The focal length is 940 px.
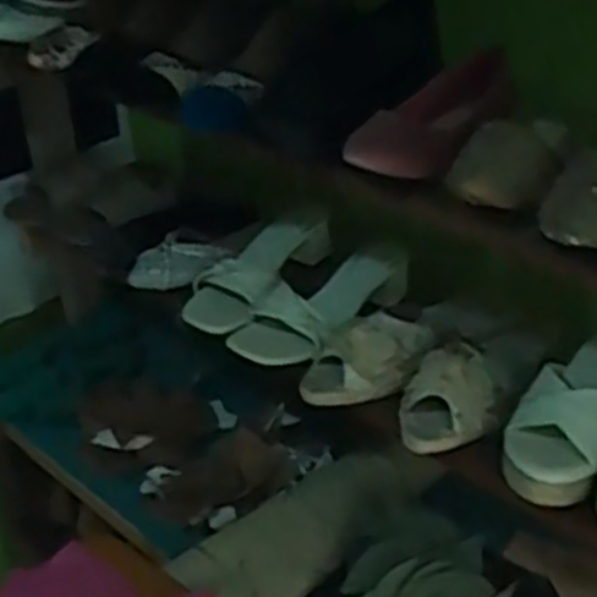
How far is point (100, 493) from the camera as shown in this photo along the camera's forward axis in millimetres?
1222

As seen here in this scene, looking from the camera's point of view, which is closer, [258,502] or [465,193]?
[465,193]

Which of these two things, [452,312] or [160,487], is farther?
[160,487]

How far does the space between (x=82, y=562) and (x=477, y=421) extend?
0.421m

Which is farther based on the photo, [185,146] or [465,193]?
[185,146]

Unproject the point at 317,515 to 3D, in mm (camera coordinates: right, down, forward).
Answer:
(21, 242, 1055)

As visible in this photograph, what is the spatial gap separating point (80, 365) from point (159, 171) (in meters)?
0.344

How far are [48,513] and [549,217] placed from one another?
1020 millimetres

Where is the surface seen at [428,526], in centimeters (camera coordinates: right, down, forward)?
(13.5, 23.7, 99.1)

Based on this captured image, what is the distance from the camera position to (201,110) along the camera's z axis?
97.7cm

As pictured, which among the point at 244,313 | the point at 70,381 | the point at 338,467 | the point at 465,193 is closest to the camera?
the point at 465,193

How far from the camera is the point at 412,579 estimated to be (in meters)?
0.955

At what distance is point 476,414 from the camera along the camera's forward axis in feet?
2.811

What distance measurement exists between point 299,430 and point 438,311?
0.287 m

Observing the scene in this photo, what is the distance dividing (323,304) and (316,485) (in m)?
0.220

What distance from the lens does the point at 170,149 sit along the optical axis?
1.119 metres

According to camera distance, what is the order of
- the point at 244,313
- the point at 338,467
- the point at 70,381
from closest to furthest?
the point at 244,313 < the point at 338,467 < the point at 70,381

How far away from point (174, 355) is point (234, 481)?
0.256m

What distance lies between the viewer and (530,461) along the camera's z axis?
0.805 m

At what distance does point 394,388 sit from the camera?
0.897 m

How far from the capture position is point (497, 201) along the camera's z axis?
2.358ft

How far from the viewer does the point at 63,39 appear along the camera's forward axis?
991 millimetres

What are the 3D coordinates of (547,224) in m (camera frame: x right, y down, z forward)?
(0.177, -0.053, 0.676)
